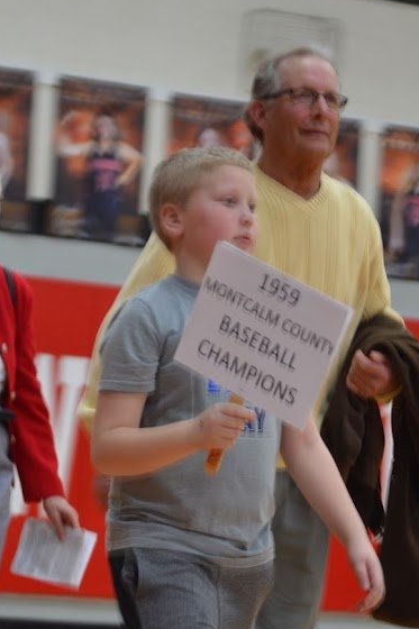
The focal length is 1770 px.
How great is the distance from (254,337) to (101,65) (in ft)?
27.7

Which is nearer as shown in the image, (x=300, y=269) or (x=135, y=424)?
(x=135, y=424)

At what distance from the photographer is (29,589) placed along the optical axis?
10.5 m

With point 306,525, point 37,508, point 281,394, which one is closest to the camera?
point 281,394

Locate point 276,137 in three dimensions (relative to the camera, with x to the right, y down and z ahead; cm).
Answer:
(15, -39, 396)

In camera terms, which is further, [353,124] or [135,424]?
[353,124]

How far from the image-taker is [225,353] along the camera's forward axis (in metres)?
2.95

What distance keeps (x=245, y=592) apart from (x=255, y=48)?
8.65 meters

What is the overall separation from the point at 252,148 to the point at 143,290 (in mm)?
8263

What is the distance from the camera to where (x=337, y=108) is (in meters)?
3.99

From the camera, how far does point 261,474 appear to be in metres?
3.18

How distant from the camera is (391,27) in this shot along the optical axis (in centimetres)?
1192

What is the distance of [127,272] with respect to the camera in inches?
439

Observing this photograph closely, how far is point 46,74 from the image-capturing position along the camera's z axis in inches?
434

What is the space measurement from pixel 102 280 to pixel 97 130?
3.06 ft

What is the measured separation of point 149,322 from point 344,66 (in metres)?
8.85

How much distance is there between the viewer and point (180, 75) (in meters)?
11.4

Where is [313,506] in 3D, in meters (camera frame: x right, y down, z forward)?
(0.20, 0.36, 3.35)

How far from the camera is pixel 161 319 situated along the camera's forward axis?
3.15 m

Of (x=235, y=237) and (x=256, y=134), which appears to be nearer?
(x=235, y=237)

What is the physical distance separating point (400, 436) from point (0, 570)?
675 cm

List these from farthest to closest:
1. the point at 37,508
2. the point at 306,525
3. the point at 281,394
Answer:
the point at 37,508 → the point at 306,525 → the point at 281,394

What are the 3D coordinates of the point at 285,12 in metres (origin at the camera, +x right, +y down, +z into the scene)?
(0.49, -1.94, 11.58)
